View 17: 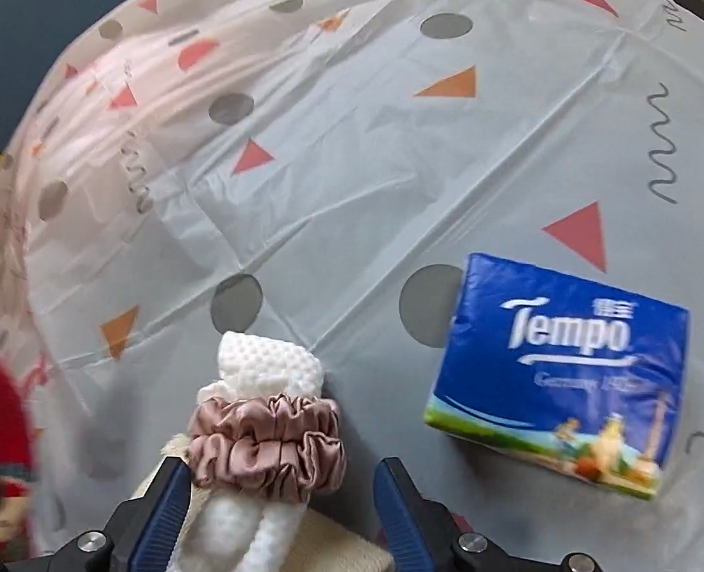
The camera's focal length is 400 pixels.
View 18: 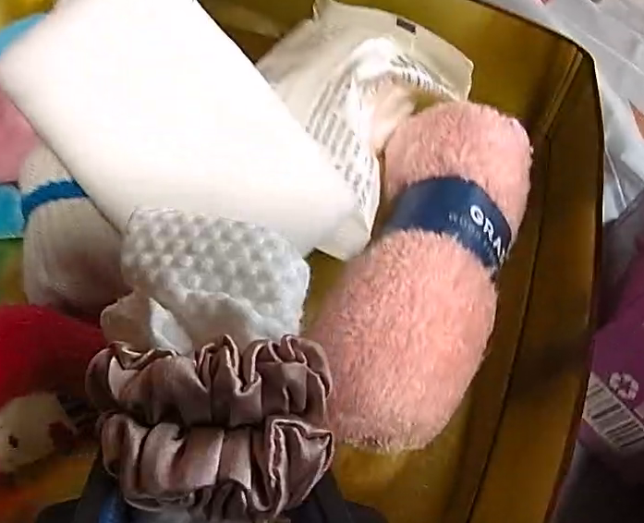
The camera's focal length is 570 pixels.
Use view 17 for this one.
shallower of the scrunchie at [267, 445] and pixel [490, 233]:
The scrunchie at [267, 445]
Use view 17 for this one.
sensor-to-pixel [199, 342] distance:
18.0cm
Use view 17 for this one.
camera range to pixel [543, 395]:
9.2cm
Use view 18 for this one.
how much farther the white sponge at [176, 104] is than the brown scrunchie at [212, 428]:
4.8cm
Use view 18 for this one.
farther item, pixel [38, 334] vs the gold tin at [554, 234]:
The gold tin at [554, 234]
